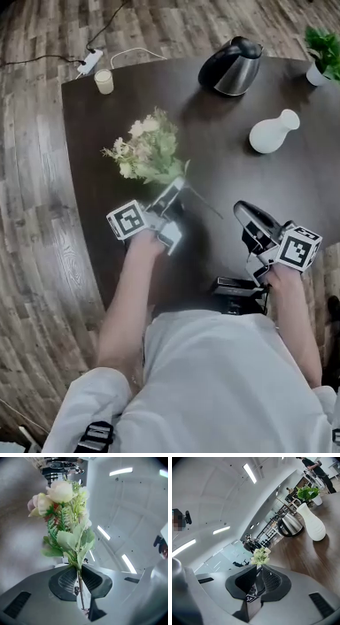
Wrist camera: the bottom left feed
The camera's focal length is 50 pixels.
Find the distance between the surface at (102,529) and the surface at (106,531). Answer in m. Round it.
0.9 m
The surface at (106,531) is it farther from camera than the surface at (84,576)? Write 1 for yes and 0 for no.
1
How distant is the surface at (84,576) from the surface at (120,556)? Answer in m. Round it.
3.3 m
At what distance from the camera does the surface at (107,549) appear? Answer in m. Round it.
3.4 m
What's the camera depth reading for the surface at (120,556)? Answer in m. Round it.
2.5 m
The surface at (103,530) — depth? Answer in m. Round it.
2.6 m
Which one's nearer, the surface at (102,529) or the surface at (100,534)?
The surface at (102,529)
